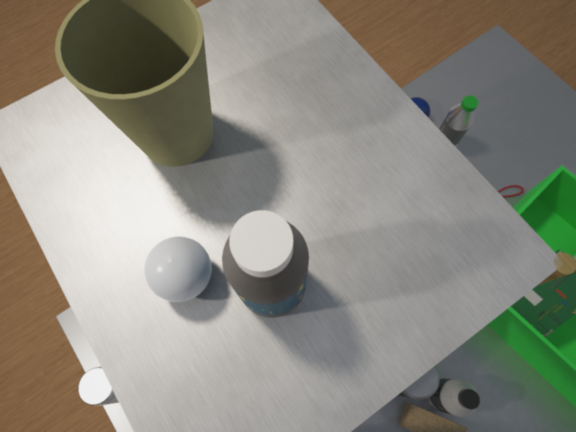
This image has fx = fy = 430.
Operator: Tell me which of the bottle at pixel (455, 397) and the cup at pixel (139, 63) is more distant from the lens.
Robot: bottle
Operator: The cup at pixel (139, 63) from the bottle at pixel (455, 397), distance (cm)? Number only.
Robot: 67.7
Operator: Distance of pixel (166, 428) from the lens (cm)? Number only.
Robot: 26.8
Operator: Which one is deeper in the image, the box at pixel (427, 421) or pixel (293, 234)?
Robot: box at pixel (427, 421)
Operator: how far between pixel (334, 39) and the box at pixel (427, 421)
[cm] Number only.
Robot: 67.4
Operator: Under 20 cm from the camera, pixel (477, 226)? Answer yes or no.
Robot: No.
